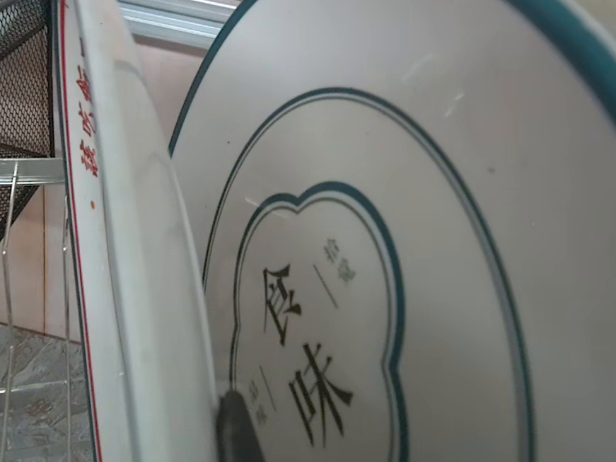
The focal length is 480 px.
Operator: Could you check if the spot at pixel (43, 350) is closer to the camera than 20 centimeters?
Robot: no
